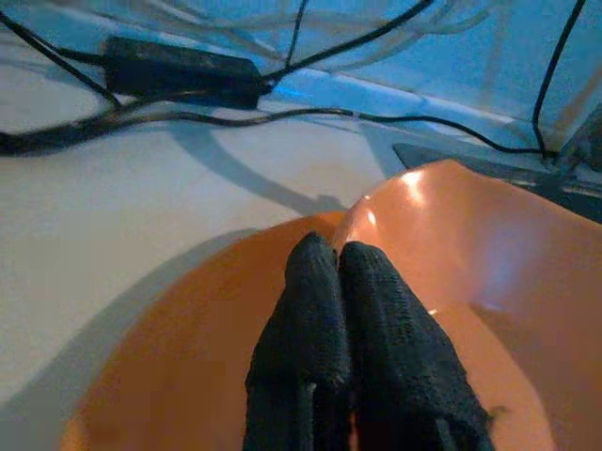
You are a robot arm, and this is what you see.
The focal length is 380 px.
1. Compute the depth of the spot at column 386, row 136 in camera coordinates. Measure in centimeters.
It's 42 cm away.
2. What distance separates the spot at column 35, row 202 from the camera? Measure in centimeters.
21 cm, roughly.
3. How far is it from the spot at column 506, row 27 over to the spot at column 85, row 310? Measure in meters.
Around 0.47 m.
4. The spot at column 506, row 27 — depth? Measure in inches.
Roughly 16 in from the viewpoint.
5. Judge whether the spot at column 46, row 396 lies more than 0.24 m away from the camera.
No.
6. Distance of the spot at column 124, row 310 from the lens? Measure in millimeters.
It's roughly 169 mm from the lens.
